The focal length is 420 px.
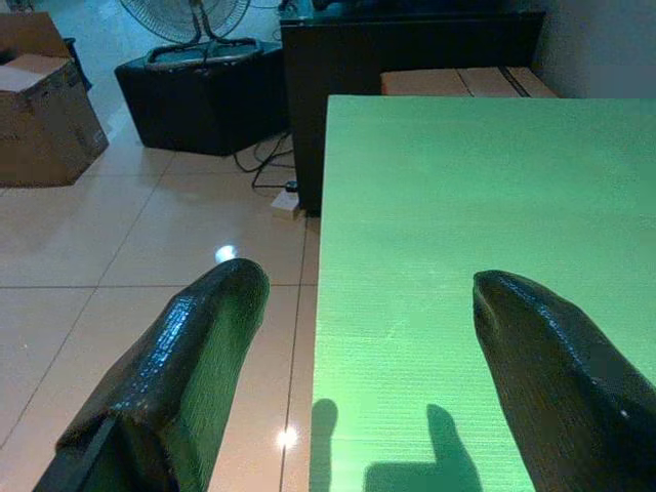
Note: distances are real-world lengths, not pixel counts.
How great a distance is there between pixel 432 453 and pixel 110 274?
1003 millimetres

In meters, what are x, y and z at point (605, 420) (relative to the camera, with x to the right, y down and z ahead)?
(0.040, 0.025, 0.059)

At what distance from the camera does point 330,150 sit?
0.44 meters

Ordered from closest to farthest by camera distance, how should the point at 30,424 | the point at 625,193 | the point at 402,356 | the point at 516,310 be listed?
the point at 516,310 < the point at 402,356 < the point at 625,193 < the point at 30,424

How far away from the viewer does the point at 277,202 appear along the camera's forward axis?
3.842 feet

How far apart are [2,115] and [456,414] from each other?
1391 millimetres

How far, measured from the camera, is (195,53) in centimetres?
127.0

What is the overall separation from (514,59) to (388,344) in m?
0.84

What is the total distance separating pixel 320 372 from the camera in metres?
0.25

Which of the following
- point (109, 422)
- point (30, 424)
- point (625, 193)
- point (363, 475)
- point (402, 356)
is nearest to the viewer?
point (109, 422)

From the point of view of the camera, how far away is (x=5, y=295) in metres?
0.98

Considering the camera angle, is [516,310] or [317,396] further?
[317,396]

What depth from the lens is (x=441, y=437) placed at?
223mm

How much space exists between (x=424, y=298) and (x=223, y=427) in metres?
0.23

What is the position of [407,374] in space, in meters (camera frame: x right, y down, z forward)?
(0.047, 0.077, 0.250)

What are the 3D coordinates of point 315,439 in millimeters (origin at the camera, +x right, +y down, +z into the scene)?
(-8, 104, 224)

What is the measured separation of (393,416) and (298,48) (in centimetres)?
81.4

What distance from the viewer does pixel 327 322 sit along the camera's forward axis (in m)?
0.28

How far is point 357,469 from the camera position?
0.21 m

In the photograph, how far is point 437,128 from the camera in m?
0.48

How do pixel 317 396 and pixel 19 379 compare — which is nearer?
pixel 317 396

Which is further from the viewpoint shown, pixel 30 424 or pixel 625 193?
pixel 30 424

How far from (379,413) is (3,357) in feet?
3.19
